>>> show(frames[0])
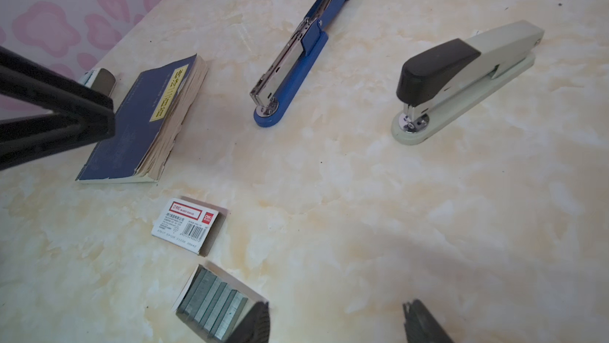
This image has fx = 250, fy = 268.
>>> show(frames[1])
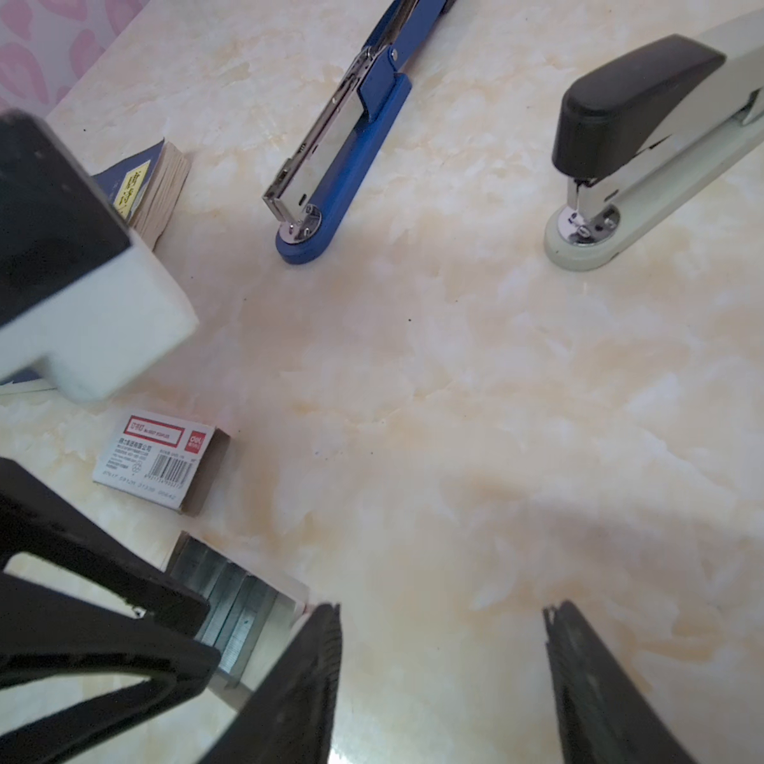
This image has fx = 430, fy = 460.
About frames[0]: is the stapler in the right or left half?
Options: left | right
right
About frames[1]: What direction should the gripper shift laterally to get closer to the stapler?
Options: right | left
right
